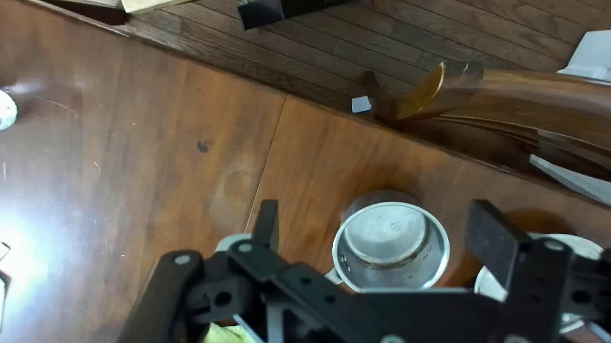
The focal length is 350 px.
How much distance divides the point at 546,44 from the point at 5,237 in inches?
59.89

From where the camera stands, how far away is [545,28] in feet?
3.726

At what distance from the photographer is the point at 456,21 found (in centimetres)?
115.4

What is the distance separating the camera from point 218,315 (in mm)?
115

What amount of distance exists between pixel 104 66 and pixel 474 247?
53.9cm

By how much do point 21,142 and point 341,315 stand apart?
668 millimetres

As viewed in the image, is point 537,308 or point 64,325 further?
point 64,325

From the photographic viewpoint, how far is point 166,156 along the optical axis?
1.781 ft

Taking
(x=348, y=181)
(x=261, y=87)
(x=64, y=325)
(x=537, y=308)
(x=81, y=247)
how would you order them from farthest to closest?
(x=64, y=325) → (x=81, y=247) → (x=348, y=181) → (x=261, y=87) → (x=537, y=308)

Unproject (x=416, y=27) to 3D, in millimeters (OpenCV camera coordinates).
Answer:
(365, -490, 1172)

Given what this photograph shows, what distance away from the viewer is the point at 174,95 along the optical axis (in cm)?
51.0

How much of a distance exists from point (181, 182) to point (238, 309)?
0.477 metres

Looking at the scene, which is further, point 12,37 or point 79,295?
point 79,295

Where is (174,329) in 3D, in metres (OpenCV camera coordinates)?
(-0.031, 0.036, 0.082)

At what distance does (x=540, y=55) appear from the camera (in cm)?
116.7

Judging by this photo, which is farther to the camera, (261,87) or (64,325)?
(64,325)

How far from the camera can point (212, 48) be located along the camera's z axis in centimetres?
125.3

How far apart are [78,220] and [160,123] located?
0.238 meters

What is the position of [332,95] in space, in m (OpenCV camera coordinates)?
(0.092, -0.285, 1.269)

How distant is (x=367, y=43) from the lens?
1.203 metres

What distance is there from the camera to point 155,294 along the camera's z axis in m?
0.092

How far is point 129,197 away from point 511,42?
1226 mm

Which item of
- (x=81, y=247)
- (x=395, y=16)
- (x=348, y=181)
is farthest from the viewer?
(x=395, y=16)
